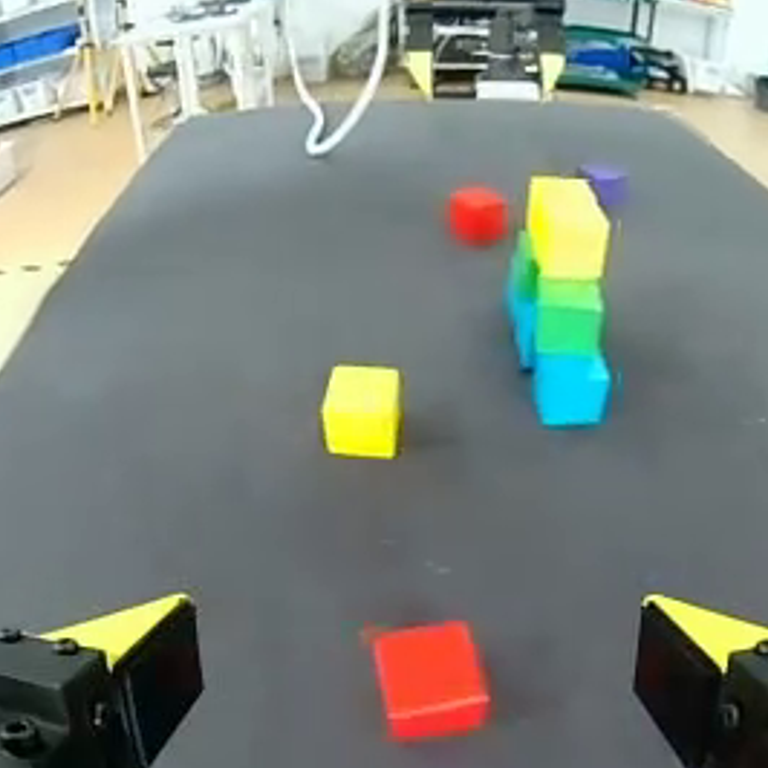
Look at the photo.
Query: From the camera's point of view, is the yellow cube near column 359, row 411 or the red cube near column 431, row 674 farther away?
a: the yellow cube b: the red cube
Result: a
Query: Hey, how wide's the yellow cube near column 359, row 411?
a: 0.035 m b: 0.054 m
Result: a
Query: In this picture, how far from the camera is the blue cube near column 573, row 382?
a: 0.291 m b: 0.149 m
Result: a
